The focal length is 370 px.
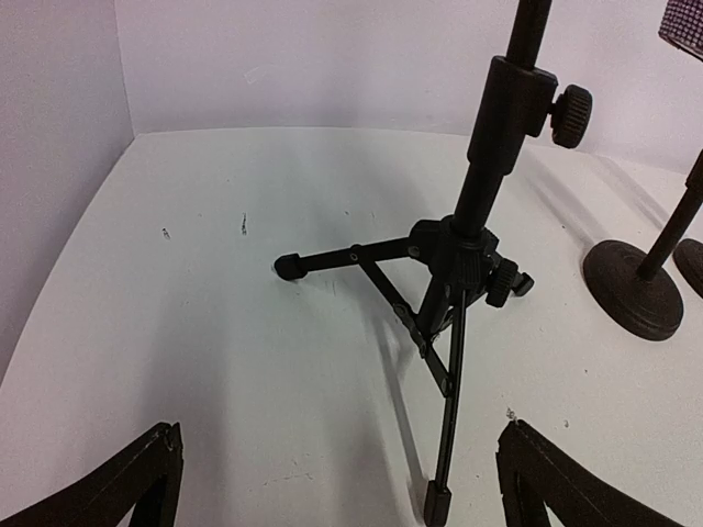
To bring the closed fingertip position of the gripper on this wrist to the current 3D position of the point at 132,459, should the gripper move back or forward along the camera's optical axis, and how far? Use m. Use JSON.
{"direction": "back", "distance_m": 0.025}

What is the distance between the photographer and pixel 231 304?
226mm

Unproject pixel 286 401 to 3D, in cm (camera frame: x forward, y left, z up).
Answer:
(18.3, 2.8, -7.5)

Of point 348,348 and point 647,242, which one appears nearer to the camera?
point 348,348

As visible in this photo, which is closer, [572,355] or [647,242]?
[572,355]

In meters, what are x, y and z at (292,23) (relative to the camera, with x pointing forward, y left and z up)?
(0.363, 0.054, 0.263)

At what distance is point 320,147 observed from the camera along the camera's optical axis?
0.387 meters

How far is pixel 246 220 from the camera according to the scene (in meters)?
0.288

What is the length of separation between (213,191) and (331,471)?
249mm

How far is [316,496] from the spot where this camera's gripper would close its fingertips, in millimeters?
79

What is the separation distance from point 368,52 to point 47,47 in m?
0.340

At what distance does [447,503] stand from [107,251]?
27.8 cm

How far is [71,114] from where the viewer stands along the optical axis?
267mm

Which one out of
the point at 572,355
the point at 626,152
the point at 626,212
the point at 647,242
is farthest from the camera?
the point at 626,152

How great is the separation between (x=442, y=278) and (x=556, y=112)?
0.081 m

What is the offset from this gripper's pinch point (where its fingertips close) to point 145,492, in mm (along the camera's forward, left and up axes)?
(-20, 50, -7)

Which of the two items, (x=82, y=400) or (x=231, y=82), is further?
(x=231, y=82)

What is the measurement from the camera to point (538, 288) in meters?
0.257

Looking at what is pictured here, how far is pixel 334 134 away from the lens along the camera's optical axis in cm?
41.5

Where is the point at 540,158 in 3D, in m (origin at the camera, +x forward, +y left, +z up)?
(0.433, -0.263, 0.130)

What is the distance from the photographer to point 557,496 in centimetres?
6.1

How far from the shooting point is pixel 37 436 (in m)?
0.142

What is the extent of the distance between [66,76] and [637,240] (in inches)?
23.44

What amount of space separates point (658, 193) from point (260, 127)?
57.9cm

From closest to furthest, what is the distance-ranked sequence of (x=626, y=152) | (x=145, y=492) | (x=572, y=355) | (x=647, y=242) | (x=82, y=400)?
(x=145, y=492) → (x=82, y=400) → (x=572, y=355) → (x=647, y=242) → (x=626, y=152)

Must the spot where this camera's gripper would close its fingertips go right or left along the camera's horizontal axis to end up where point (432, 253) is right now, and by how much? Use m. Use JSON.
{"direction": "right", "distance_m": 0.039}

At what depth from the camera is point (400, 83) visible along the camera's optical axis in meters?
0.429
